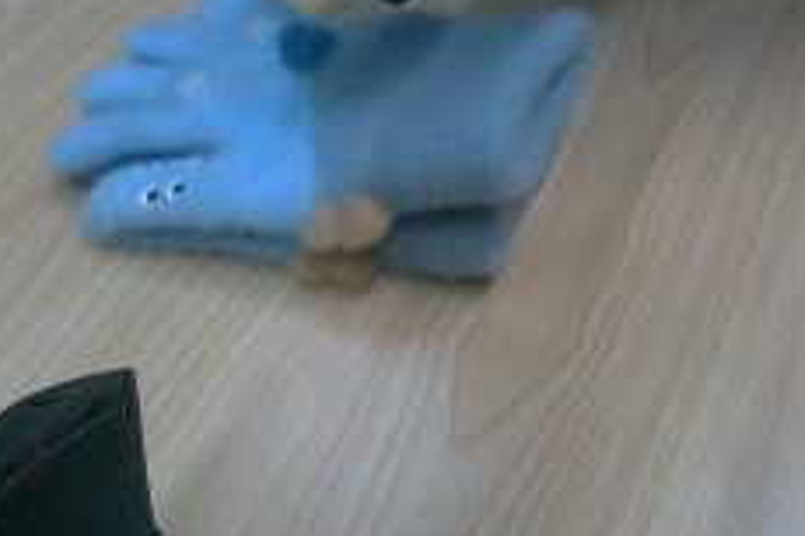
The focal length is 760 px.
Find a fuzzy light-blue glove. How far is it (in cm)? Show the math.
Position in the image: (288, 138)
Edges: (308, 271), (327, 23)
Apparent span = √((327 − 308)² + (271 − 23)²) = 249 px
True span ≈ 5.9 cm
Distance from the camera = focal length × true span / apparent span = 760 × 5.9 / 249 = 18.0 cm
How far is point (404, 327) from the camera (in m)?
0.162
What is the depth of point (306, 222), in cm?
16.0
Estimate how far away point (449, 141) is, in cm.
15.1
